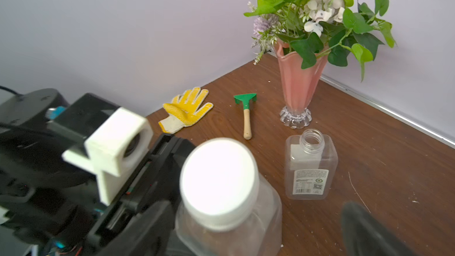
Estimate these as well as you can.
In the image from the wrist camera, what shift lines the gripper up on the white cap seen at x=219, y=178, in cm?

Move the gripper 1.4 cm left and 1.6 cm up.

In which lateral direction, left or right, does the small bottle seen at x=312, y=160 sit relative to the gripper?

The small bottle seen at x=312, y=160? right.

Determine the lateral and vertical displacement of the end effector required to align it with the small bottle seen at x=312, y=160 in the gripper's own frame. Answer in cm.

Aligning the claw with the small bottle seen at x=312, y=160 in gripper coordinates takes 10.9 cm right and 14.6 cm down.

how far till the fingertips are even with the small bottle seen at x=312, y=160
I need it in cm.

Approximately 19.7 cm.

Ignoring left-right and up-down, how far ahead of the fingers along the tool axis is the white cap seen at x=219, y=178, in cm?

0.5 cm more.

